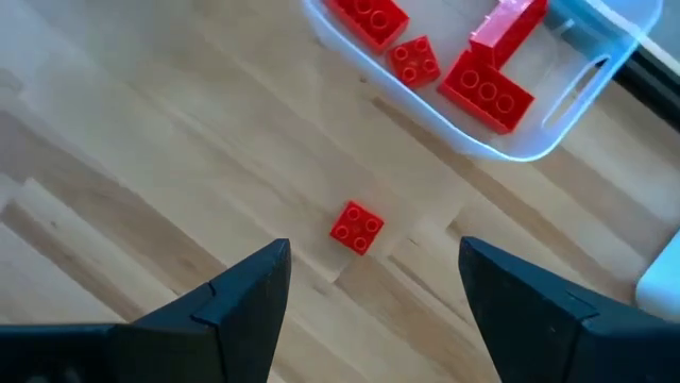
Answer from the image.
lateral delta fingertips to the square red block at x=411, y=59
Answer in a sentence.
To line the gripper up with the square red block at x=411, y=59, it needs to move 0.038 meters to the right.
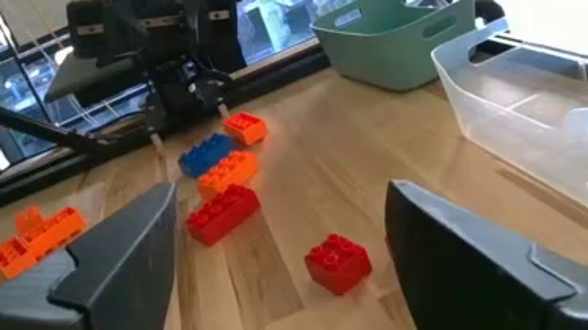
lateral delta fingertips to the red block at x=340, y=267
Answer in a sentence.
To line the gripper up with the red block at x=340, y=267, it needs to move 0.056 meters to the right.
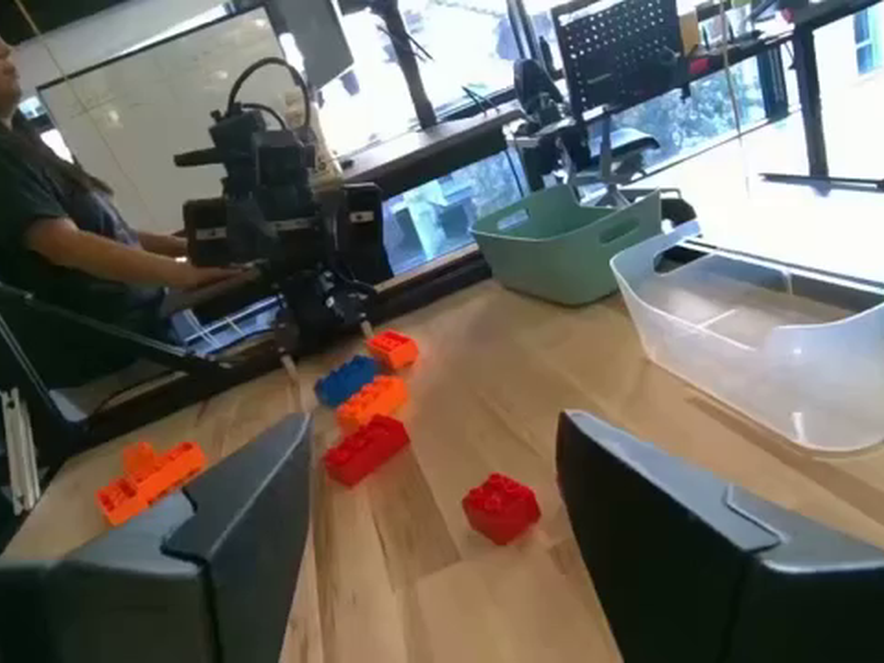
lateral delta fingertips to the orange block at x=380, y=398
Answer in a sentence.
To line the gripper up with the orange block at x=380, y=398, it needs to move 0.016 meters to the left.
